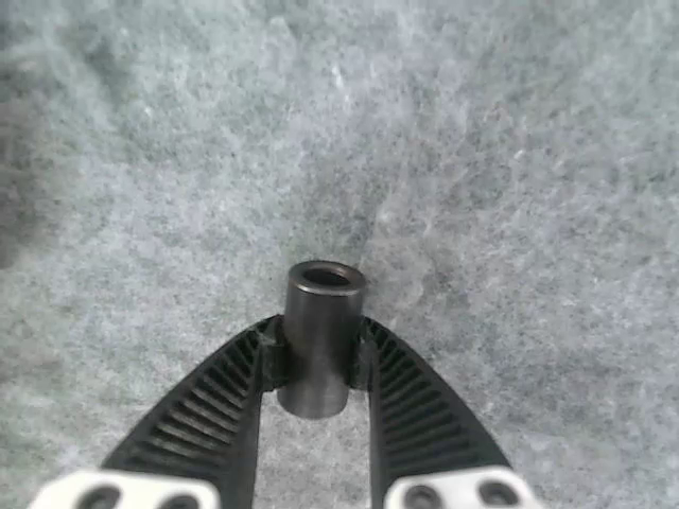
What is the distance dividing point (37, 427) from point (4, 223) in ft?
0.20

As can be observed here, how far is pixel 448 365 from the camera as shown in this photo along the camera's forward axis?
0.444 feet

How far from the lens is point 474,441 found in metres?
0.09

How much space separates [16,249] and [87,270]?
0.02 metres

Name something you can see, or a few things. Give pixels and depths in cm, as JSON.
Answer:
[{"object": "dark held sleeve", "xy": [318, 340], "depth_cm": 11.1}]

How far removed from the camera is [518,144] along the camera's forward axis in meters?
0.12

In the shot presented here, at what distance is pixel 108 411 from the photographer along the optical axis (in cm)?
13.9

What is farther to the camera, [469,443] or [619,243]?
[619,243]

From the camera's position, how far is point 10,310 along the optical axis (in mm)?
132

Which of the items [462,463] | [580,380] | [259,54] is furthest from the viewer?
[580,380]

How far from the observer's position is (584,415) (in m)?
0.14

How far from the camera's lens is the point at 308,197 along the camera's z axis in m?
0.12

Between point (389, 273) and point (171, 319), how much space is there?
0.06 meters

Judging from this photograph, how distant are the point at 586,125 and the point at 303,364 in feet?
0.30

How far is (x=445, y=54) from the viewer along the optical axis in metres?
0.12

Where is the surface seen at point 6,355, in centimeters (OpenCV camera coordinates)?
(-9.7, 2.8, 13.5)

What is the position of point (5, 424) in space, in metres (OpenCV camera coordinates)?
(-0.101, 0.050, 0.140)
